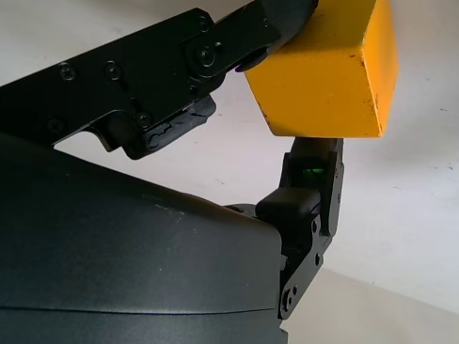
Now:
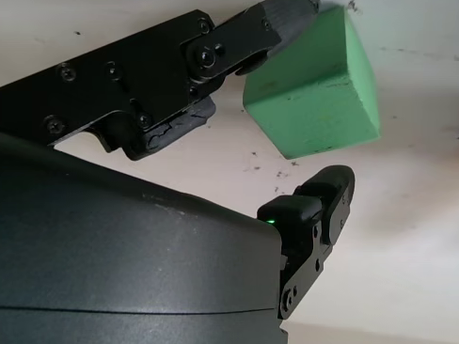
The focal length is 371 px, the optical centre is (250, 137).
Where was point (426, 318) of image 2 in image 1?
[413, 274]
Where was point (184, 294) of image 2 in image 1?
moved
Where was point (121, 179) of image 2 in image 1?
on the gripper
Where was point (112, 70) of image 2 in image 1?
on the gripper
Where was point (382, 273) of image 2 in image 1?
[386, 219]
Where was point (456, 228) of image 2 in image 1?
out of view
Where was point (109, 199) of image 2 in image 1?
on the gripper
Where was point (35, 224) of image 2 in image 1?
on the gripper
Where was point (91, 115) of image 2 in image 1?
on the gripper
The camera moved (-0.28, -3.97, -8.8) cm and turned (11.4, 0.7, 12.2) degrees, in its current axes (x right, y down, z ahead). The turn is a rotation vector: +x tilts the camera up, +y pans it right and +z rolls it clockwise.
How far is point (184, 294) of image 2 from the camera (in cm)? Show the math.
In image 1: it moved, so can't triangulate
Estimated depth: about 7.0 cm
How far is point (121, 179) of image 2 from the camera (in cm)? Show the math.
In image 1: it moves with the camera, so can't triangulate
Estimated depth: about 6.4 cm
